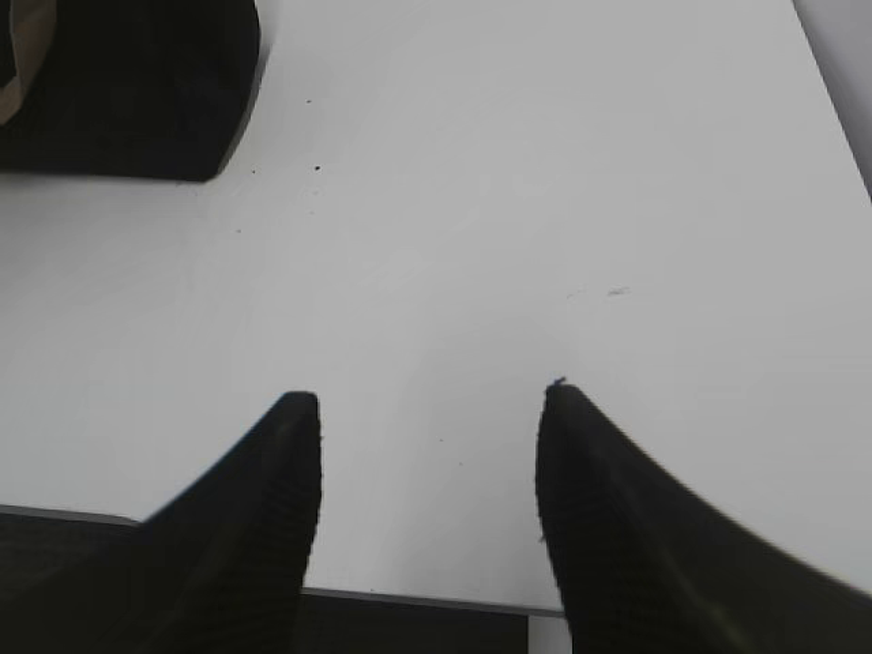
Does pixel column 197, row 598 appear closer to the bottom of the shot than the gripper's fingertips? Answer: Yes.
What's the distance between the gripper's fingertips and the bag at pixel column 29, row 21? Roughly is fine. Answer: About 34 cm.
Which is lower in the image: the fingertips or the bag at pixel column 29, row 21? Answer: The fingertips.
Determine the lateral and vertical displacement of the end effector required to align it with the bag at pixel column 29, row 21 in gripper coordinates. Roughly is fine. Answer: 20 cm left / 6 cm up.
